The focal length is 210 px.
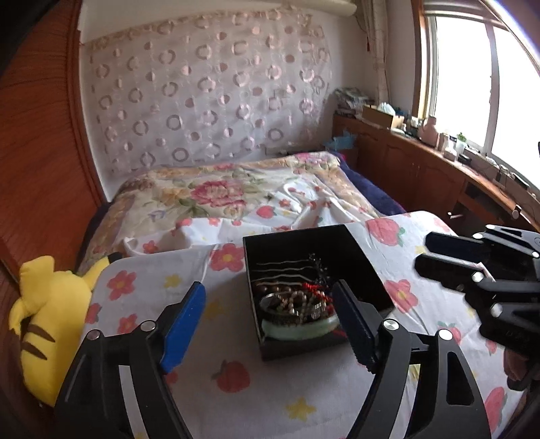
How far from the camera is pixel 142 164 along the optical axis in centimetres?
163.7

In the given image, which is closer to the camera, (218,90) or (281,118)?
(218,90)

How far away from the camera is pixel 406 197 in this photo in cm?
128.9

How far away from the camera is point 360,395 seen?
13.7 centimetres

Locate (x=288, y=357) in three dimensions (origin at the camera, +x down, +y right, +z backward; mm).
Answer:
(126, 18, -177)

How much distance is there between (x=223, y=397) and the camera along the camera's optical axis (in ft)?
0.47

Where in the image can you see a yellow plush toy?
(51, 314)

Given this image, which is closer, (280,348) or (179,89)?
(280,348)

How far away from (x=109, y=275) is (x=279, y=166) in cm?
111.1

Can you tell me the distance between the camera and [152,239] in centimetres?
61.2

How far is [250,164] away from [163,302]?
1.13 meters

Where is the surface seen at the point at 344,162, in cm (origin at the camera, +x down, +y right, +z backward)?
(-44.8, 50.0, -127.6)

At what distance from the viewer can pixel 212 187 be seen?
1.01 metres

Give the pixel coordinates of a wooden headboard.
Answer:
(37,162)

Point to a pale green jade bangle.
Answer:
(300, 329)

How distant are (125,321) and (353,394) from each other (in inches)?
10.60

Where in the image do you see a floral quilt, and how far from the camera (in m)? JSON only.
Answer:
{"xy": [216, 196], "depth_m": 0.947}

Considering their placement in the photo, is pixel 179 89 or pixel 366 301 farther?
pixel 179 89

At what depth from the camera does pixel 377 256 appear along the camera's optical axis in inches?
11.06

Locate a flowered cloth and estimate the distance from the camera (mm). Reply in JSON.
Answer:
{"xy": [236, 371], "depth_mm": 165}

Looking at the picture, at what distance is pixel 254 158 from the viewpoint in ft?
6.50

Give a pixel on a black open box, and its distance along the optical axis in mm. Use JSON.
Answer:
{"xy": [341, 243], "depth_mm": 248}

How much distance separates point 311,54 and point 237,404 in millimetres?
2253
